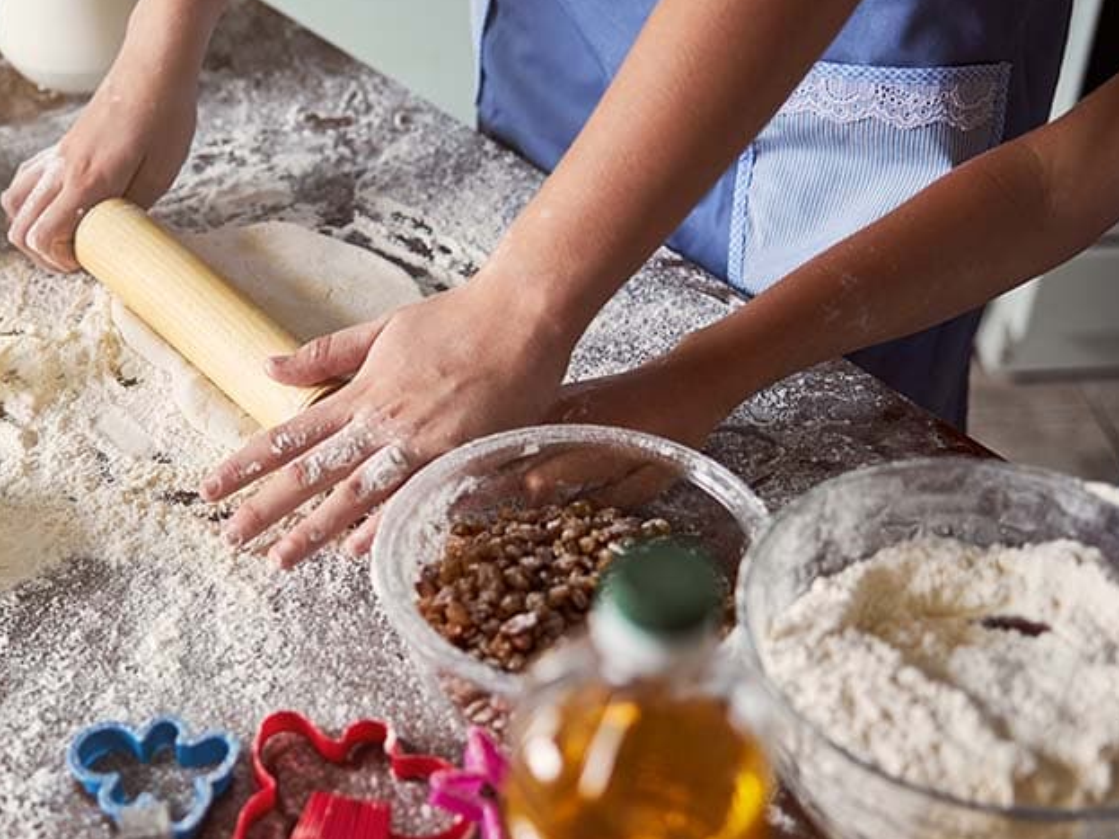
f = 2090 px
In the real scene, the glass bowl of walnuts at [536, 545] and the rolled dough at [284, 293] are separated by 30.8 cm, point to point.
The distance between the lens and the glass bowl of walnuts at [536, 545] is 96.4 cm.
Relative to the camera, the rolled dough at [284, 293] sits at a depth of 121.1 cm.
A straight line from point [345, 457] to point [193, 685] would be 14.0 cm long.
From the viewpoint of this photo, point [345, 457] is 101.9 cm away.
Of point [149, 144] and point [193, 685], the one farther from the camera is point [149, 144].
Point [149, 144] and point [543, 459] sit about 38.9 cm from each other.
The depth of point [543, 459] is 99.3 cm.
